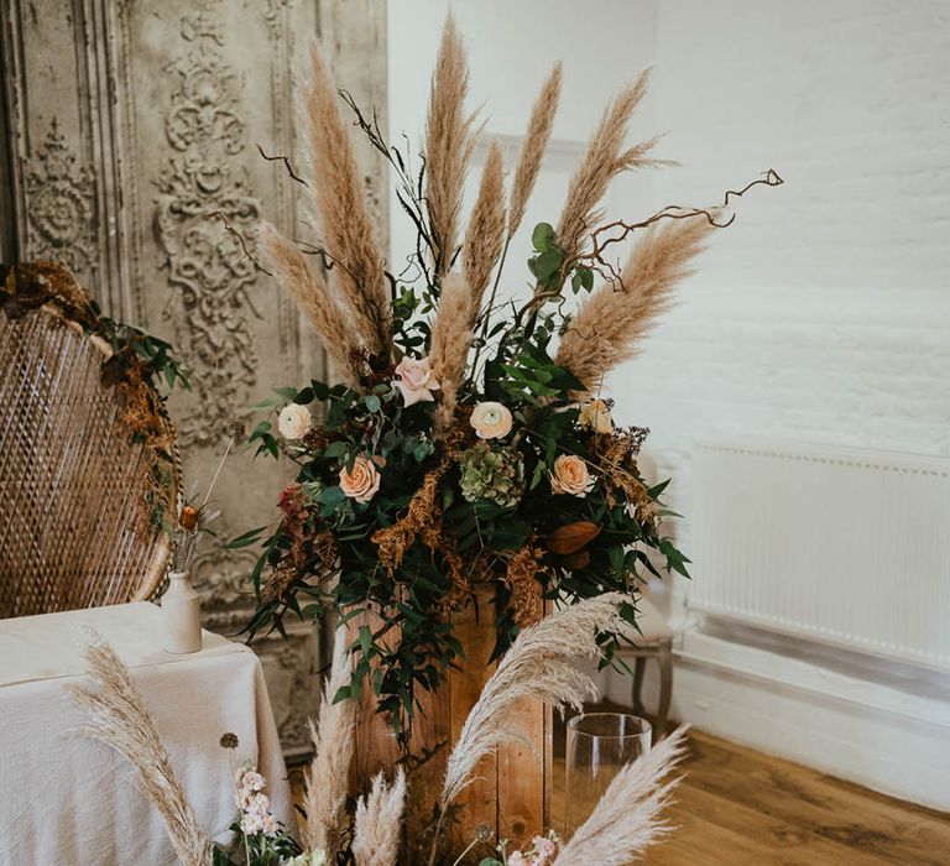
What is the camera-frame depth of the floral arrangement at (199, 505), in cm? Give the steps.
Opposite edges: (232, 424), (195, 560)
Real size across the view ≈ 22.7 cm
Apparent size = √((232 - 195)² + (560 - 424)²) = 141 px
Focal length ≈ 1200 px
Depth = focal length × real size / apparent size = 1200 × 22.7 / 141 = 193.2 cm
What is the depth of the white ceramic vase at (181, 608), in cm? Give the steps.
Opposite edges: (176, 571), (184, 654)
Real size across the view ≈ 12.8 cm
Apparent size = √((184 - 176)² + (654 - 571)²) = 83 px
Depth = focal length × real size / apparent size = 1200 × 12.8 / 83 = 185.1 cm
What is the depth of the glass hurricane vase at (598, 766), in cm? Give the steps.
Opposite edges: (569, 719), (569, 837)
Real size across the view ≈ 16.2 cm
Apparent size = 837 - 719 = 118 px
Depth = focal length × real size / apparent size = 1200 × 16.2 / 118 = 164.7 cm
